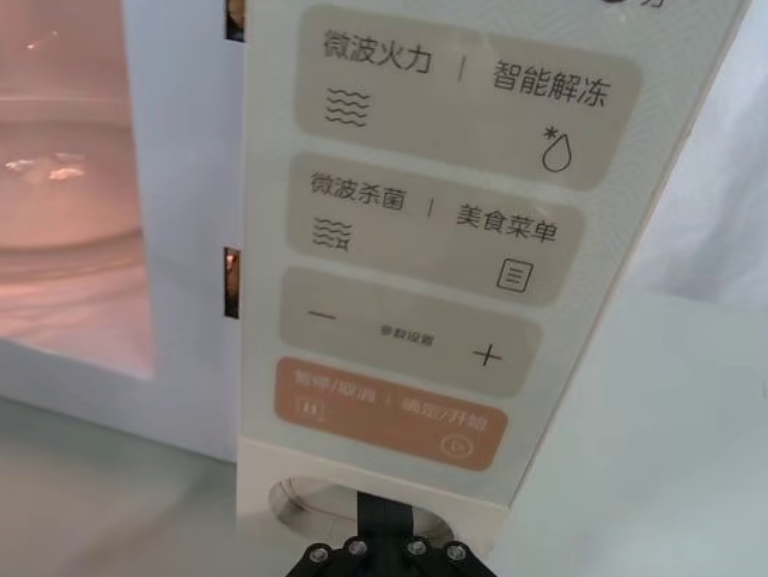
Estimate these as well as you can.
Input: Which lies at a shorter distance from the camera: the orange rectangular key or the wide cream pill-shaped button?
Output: The orange rectangular key is nearer.
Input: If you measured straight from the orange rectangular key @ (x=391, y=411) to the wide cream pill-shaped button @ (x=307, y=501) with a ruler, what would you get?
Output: Close to 5.1 cm.
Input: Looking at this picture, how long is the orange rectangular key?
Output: Around 5.9 cm long.
